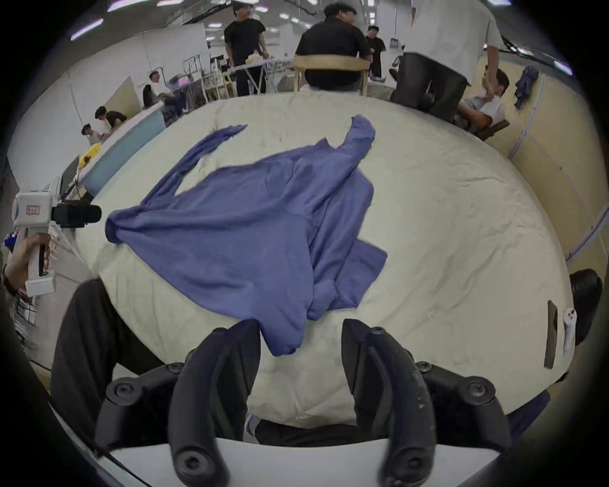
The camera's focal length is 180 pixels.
**Question:** Where along the depth axis is pixel x=353, y=216, counting from the camera? Roughly is fine. Reply in plain English.
**Answer:** Pixel x=353, y=216 sits about 10 in away.

**Question:** depth of pixel x=272, y=222
Roughly is fine. Reply in plain English.
**Answer:** Pixel x=272, y=222 sits about 10 in away.

**Question:** Does the gap between the lens and pixel x=357, y=235 exceed 15 in?
**Answer:** No.

**Question:** So how far away from us is pixel x=191, y=115 in this picture? Roughly is fine. Reply in plain English.
**Answer:** Around 29 in.

**Question:** Q: distance between pixel x=191, y=115 and pixel x=353, y=216? Roughly is fine. Reply in plain English.
**Answer:** ~44 in

**Question:** Pixel x=363, y=169 nearer to the lens than pixel x=238, y=249?
**Answer:** No.

